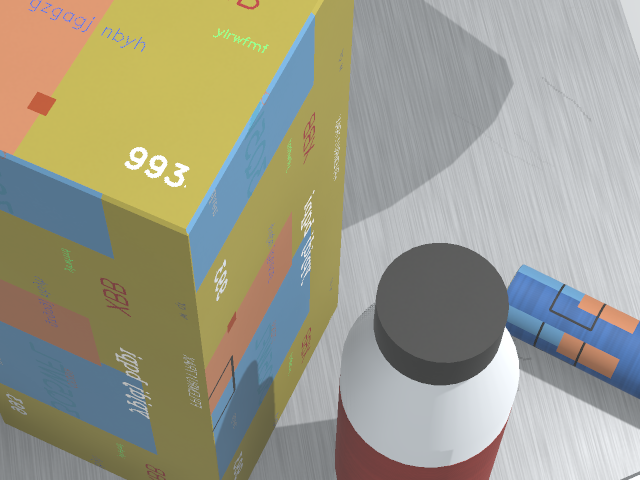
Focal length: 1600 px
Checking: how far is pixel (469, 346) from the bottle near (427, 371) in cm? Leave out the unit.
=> 1.1
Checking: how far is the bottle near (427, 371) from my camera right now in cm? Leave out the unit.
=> 35.9
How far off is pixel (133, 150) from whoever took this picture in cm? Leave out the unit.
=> 30.9
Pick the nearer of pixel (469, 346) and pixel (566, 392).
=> pixel (469, 346)
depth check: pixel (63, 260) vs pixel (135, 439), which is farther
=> pixel (135, 439)
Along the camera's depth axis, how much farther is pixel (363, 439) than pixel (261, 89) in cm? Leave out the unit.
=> 8.0
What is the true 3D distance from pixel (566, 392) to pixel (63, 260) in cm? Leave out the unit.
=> 19.4
